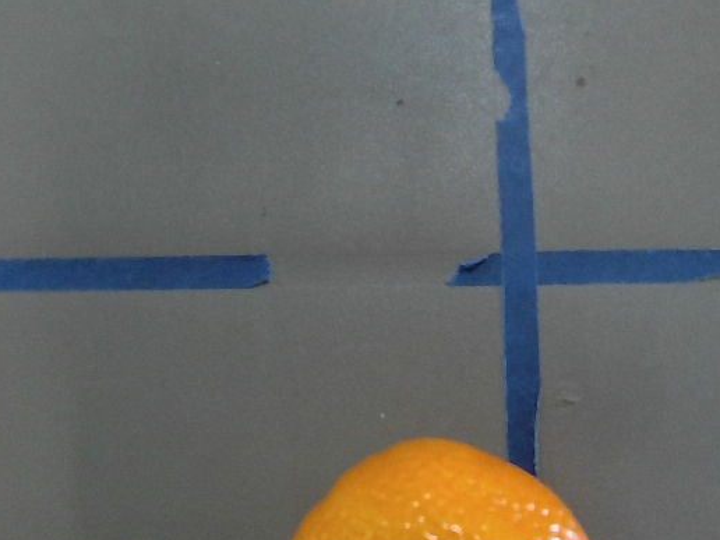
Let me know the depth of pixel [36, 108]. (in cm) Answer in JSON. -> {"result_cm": 20.8}
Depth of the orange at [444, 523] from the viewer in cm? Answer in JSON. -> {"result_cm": 12.6}
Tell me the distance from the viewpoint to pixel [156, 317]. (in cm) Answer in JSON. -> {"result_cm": 19.2}
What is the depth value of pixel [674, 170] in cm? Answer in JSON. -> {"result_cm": 18.6}
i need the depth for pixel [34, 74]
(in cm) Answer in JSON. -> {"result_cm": 21.1}
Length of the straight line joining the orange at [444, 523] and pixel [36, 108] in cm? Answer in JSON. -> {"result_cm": 17.6}
